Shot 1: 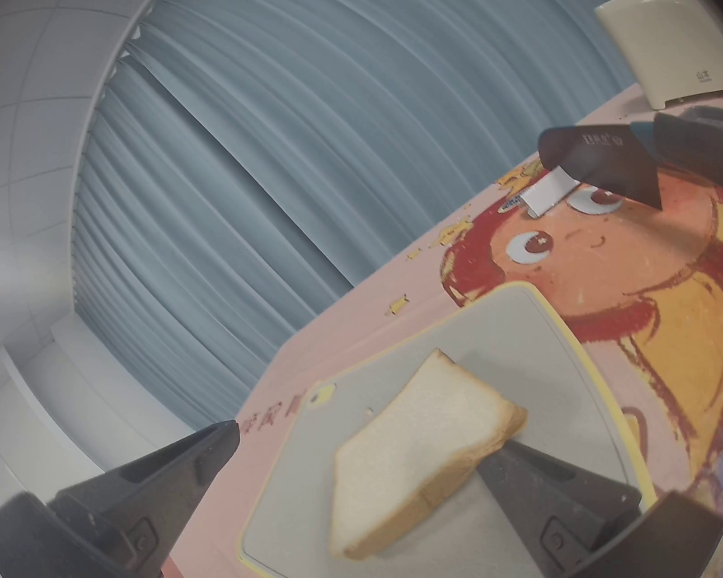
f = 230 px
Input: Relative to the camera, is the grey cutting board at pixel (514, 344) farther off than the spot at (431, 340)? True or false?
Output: False
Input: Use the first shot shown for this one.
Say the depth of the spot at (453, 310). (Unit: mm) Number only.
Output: 199
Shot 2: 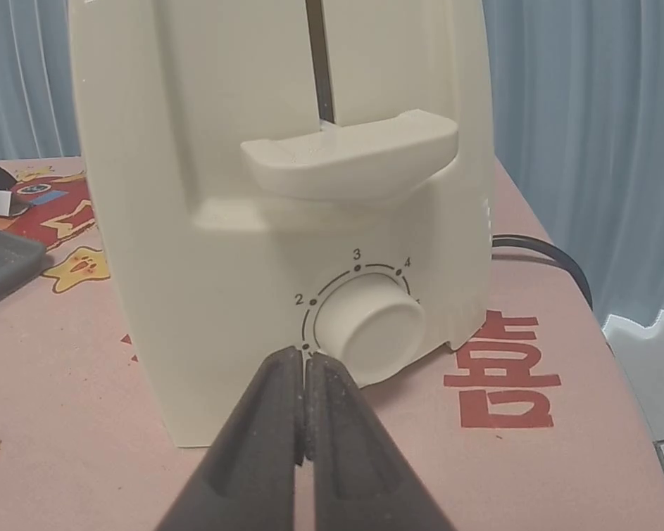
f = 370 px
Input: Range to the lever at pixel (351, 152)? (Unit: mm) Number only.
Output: 69
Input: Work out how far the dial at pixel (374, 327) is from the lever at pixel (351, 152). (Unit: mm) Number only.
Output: 49
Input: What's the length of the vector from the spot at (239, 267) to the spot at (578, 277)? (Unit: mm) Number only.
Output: 175
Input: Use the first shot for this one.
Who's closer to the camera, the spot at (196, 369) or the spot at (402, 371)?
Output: spot at (402, 371)
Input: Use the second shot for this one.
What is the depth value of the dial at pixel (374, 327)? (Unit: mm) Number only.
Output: 99
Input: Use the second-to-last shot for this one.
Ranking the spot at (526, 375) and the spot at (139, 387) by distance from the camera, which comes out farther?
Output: spot at (139, 387)
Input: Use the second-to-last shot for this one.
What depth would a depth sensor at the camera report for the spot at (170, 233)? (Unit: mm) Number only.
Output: 1123
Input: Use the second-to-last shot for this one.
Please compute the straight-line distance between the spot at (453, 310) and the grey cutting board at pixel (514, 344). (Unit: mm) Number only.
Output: 81
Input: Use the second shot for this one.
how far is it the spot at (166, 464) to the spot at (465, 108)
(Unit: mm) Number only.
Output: 146
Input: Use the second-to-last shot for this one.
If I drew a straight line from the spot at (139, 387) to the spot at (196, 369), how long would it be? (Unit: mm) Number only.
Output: 1582
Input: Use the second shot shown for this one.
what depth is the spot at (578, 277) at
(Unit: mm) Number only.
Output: 176
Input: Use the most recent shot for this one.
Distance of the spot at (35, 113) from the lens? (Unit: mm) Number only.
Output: 1117
